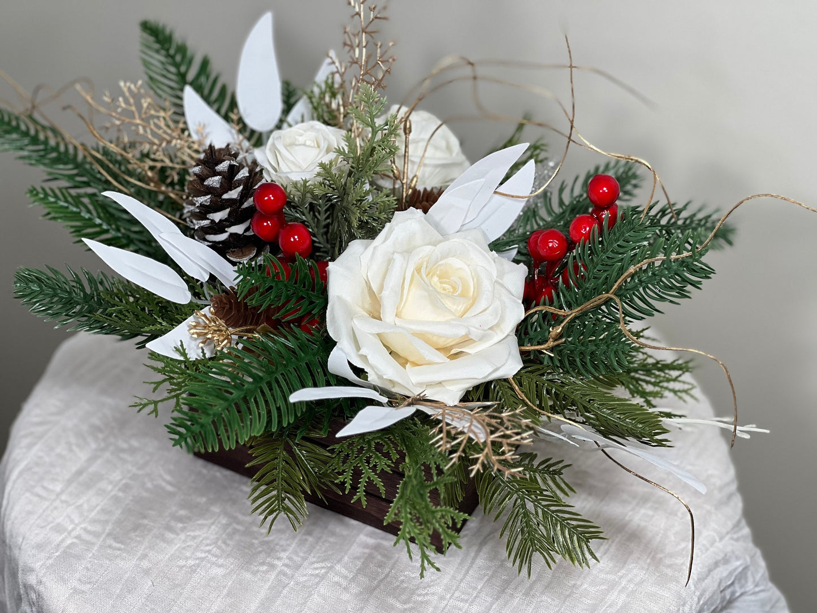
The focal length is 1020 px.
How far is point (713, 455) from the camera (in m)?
0.610
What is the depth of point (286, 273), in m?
0.480
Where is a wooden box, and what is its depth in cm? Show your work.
Pixel: (345, 500)
Endpoints: (196, 453), (471, 512)
Size in the image = sqrt((471 - 196)^2 + (512 - 453)^2) = 281 px
Actual size: about 14.7 cm
Depth = focal length * actual size / size in the image = 1020 * 14.7 / 281 = 53.4 cm
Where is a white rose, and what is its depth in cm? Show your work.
Pixel: (427, 309)
Endpoints: (328, 276), (516, 341)
Size in the image = sqrt((516 - 328)^2 + (341 - 276)^2) = 199 px
Actual size: about 9.0 cm
Depth = focal length * actual size / size in the image = 1020 * 9.0 / 199 = 46.1 cm
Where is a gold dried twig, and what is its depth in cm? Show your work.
Pixel: (627, 470)
Endpoints: (511, 377), (694, 537)
Size in the image = sqrt((694 - 511)^2 + (537 - 377)^2) = 243 px
Actual size: about 11.2 cm
Depth = focal length * actual size / size in the image = 1020 * 11.2 / 243 = 47.0 cm
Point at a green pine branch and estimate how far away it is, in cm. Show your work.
Pixel: (583, 404)
Endpoints: (493, 381), (666, 431)
Size in the image = sqrt((666 - 493)^2 + (431 - 381)^2) = 180 px
Actual size: about 8.5 cm
Depth = focal length * actual size / size in the image = 1020 * 8.5 / 180 = 48.2 cm
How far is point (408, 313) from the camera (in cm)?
45.7
